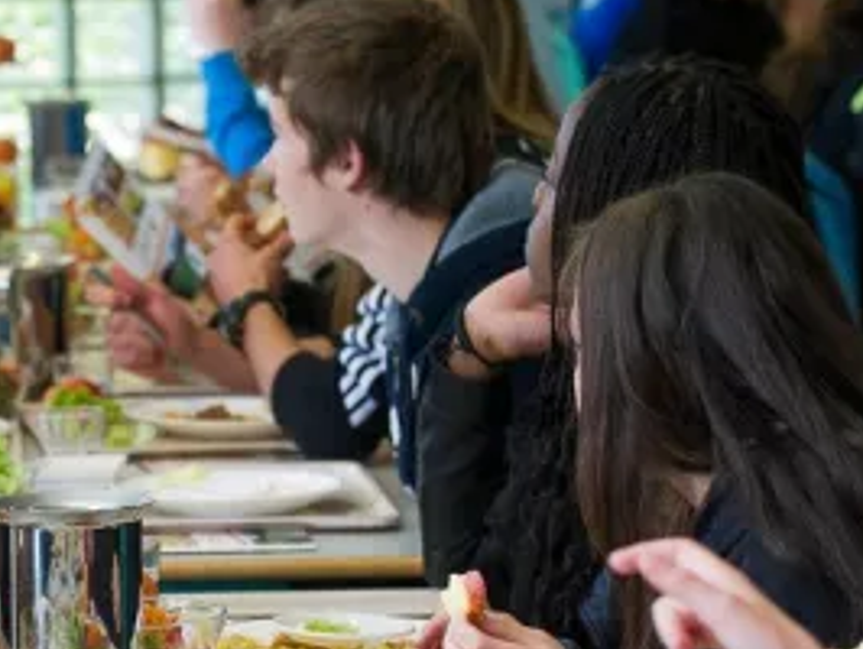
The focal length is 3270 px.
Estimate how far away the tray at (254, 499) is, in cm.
438.5
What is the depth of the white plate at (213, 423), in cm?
517.6
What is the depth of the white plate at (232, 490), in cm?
447.1
